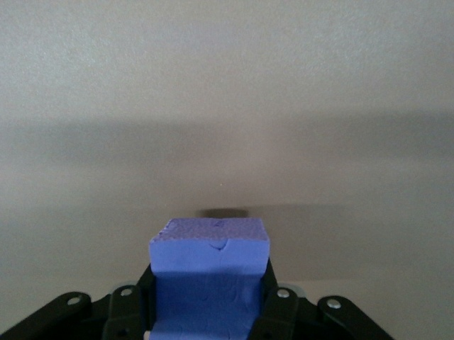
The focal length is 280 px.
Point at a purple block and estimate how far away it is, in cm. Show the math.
Position in the image: (208, 261)
Edge pixels: (157, 279), (259, 279)
Size in pixels = 259 − 157 = 102 px
True size ≈ 4.8 cm
Depth = focal length × true size ÷ size in pixels = 280 × 4.8 ÷ 102 = 13.2 cm
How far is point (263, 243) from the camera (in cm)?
12.8
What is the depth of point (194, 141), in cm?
18.7
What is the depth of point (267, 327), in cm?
8.7
